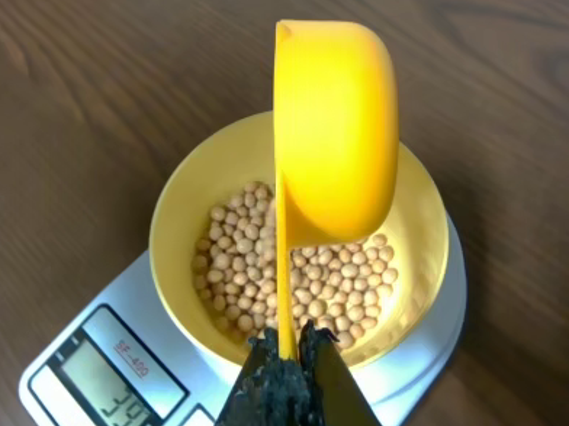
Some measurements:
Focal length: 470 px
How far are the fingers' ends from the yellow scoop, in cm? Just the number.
5.5
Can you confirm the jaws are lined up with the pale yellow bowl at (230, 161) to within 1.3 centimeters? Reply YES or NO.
NO.
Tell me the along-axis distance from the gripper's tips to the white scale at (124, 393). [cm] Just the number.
9.5
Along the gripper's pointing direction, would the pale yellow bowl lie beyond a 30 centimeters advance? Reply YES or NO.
NO.
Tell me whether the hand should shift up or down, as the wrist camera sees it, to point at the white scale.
down
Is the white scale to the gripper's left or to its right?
left
